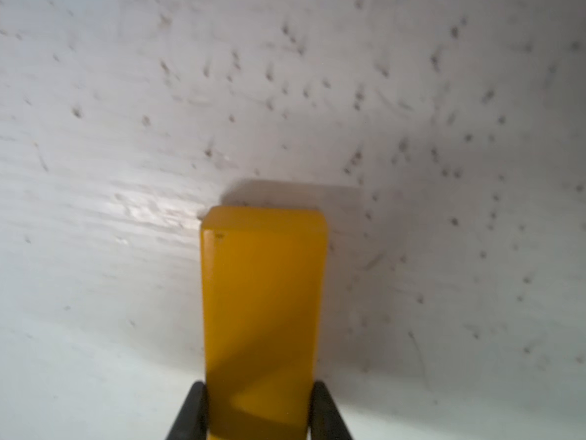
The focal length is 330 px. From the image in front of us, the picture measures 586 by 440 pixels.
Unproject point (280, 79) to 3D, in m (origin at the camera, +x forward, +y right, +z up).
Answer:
(0.079, -0.003, 0.031)

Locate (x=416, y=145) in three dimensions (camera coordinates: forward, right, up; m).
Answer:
(0.084, 0.029, 0.017)

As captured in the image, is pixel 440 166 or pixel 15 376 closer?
pixel 440 166

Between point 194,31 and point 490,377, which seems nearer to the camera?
point 194,31

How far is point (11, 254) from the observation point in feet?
0.316

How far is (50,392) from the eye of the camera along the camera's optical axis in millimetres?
116

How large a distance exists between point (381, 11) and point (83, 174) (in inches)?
3.33

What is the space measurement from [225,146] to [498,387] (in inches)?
3.99

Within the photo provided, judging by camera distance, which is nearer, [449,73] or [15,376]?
[449,73]

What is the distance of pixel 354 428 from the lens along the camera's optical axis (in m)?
0.112

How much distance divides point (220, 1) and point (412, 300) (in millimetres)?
87

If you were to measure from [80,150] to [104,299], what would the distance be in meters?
0.044

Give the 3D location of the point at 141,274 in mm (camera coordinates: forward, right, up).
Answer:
(97, -46, -15)

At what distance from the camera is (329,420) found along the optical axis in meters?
0.081

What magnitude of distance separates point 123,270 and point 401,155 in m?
0.084

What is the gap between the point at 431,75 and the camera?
0.258 feet

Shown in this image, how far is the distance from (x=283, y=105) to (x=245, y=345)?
0.056 m

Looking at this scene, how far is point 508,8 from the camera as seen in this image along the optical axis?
2.92 inches

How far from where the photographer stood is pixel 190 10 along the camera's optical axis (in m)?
0.074

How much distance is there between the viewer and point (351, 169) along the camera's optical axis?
86 mm

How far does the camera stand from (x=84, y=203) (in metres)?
0.090
